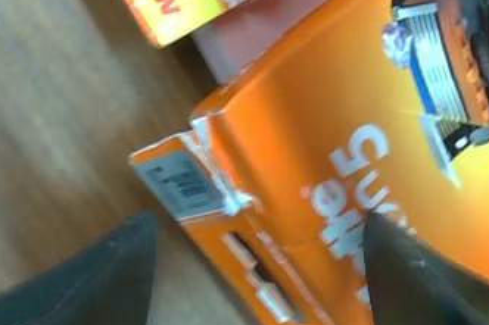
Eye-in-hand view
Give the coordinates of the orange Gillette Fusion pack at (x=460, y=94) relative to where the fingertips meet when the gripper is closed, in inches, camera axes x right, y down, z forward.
2.2, -1.4, 0.4
